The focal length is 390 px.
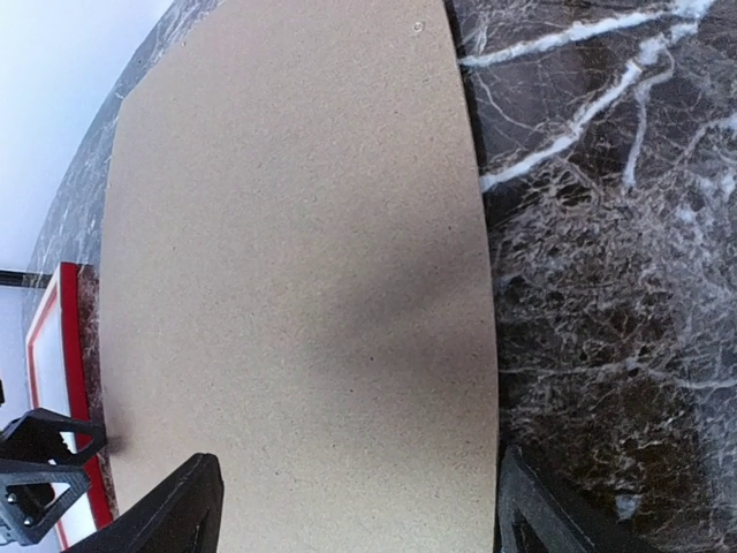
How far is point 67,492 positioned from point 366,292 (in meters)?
0.257

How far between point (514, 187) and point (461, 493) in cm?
8.9

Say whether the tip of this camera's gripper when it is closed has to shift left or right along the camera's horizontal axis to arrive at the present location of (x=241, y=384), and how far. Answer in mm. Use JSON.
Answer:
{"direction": "left", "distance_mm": 50}

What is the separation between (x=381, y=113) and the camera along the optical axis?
128 mm

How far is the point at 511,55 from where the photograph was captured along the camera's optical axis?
10.3 centimetres

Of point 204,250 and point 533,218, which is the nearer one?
point 533,218

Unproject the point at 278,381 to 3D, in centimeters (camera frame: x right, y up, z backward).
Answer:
(-3.1, -4.0, -14.6)

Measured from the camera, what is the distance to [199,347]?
180 mm

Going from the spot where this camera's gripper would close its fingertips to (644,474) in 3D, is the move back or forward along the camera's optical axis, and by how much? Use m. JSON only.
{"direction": "back", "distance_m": 0.020}

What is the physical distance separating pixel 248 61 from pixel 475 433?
201 mm

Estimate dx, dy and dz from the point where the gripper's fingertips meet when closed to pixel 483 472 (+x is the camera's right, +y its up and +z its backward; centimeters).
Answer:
(3.5, -0.3, -0.5)

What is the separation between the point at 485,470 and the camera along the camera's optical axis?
0.098m

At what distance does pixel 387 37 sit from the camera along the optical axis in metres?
0.130

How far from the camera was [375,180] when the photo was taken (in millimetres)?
128

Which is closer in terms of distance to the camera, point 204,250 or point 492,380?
point 492,380

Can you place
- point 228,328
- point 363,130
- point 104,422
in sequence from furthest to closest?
point 104,422
point 228,328
point 363,130

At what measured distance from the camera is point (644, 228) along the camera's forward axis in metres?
0.081

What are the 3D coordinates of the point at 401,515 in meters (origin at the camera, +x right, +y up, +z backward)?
(0.014, -0.076, -0.110)

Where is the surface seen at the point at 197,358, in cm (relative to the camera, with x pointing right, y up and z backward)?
(-7.9, -4.0, -18.1)

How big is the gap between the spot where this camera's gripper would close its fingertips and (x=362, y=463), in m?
0.029

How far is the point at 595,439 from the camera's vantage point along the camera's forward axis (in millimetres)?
83

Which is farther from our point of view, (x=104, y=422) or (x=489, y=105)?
(x=104, y=422)

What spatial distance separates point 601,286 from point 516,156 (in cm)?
4.3

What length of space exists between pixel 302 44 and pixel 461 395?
160mm

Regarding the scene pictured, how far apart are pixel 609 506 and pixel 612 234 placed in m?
0.072

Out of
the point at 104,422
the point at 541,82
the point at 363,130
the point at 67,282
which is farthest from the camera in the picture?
the point at 67,282

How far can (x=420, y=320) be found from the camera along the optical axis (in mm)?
114
